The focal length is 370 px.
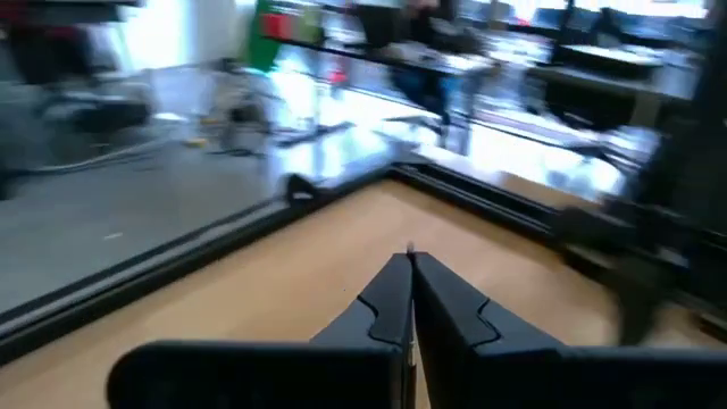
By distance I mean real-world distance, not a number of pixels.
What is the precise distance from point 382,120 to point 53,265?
2.692 meters

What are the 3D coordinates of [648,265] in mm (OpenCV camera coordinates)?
(163, 33, 212)

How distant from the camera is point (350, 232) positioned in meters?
0.502

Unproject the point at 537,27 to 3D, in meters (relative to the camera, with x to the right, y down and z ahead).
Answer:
(1.253, -1.325, 2.679)

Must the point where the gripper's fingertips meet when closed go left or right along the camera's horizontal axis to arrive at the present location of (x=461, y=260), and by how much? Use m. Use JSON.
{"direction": "right", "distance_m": 0.108}

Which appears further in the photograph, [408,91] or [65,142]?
[65,142]

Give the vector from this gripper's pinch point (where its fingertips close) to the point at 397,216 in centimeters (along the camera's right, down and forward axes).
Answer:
(3.4, -0.7, 43.2)

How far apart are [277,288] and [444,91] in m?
2.462

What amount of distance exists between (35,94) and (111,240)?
1880 millimetres

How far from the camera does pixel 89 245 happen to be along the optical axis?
6.433 feet

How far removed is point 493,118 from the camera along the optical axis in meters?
2.565

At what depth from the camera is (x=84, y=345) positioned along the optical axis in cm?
33.0

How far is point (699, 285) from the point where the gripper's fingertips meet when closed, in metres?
0.213

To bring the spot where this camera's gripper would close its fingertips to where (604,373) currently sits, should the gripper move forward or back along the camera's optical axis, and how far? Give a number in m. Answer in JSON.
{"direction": "back", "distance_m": 0.076}

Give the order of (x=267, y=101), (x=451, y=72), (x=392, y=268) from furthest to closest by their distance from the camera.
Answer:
(x=267, y=101) → (x=451, y=72) → (x=392, y=268)

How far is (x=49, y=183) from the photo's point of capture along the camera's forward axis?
253.6cm

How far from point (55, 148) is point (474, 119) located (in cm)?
332.6

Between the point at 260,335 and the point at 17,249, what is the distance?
2.337m

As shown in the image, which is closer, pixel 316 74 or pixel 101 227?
pixel 101 227

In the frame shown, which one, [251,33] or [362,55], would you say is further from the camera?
[251,33]

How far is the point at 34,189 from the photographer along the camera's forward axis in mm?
2452

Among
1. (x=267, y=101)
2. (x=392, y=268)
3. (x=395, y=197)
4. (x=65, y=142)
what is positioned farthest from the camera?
(x=65, y=142)

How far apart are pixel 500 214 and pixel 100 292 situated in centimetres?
49.2

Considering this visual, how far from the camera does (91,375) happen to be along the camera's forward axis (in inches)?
12.05

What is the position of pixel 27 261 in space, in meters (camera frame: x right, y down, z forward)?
(-1.711, 0.270, 1.838)

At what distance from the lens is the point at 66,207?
7.457ft

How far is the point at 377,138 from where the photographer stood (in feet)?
11.510
